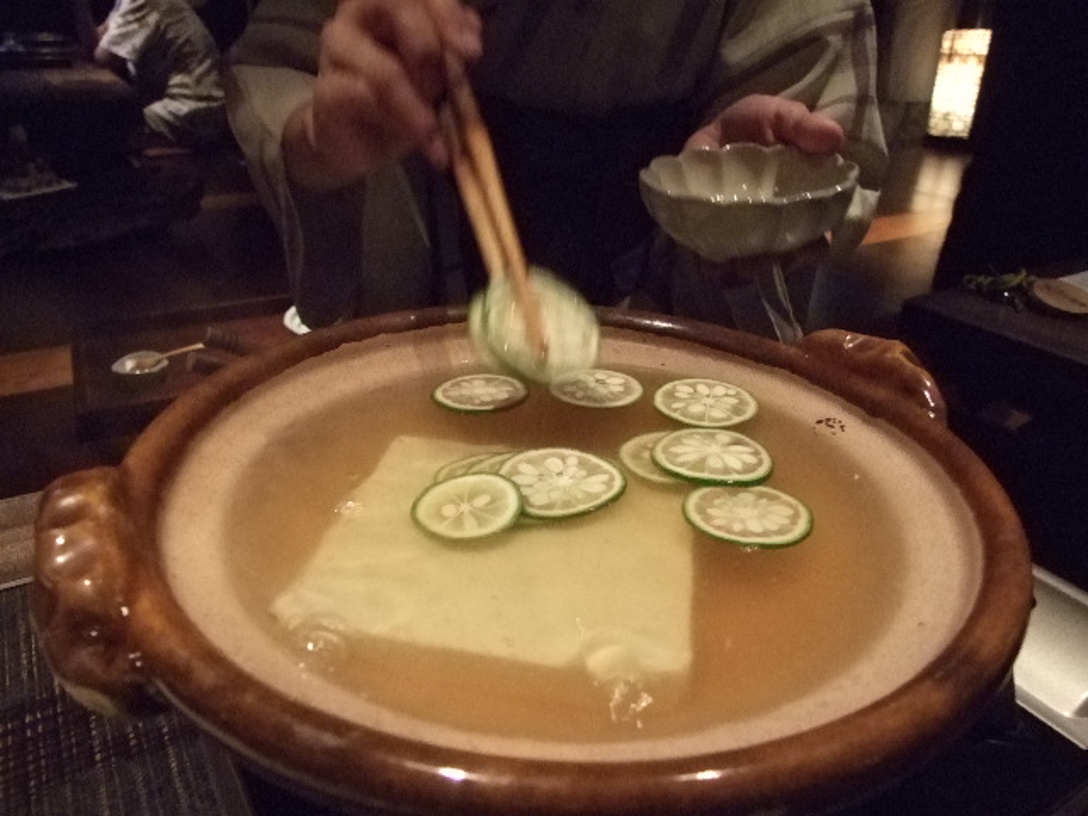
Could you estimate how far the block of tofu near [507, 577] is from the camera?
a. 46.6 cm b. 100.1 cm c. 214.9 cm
a.
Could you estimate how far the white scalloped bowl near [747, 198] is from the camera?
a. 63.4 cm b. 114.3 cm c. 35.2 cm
a.
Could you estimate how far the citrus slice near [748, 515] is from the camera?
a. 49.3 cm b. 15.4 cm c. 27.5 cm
a.
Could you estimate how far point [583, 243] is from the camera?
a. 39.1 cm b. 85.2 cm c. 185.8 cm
b.
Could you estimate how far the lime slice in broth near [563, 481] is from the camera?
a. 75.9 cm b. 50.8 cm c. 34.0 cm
b.
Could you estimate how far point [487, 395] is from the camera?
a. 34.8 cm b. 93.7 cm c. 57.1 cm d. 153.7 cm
c.
